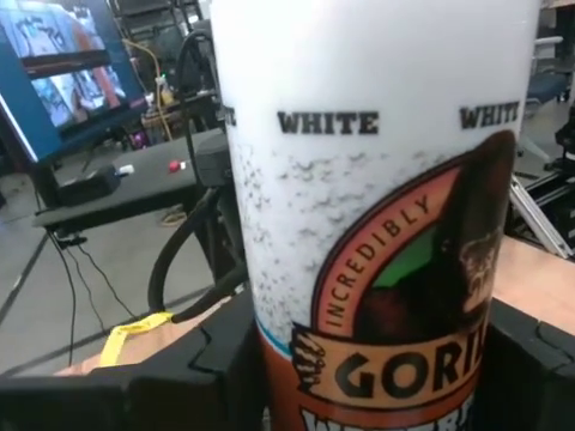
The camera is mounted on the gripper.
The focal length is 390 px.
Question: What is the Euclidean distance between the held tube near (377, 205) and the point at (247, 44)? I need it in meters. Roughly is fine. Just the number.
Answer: 0.03

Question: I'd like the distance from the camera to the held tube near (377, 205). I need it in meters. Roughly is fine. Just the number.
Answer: 0.05

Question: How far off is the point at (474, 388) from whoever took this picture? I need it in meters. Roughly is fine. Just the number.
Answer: 0.07

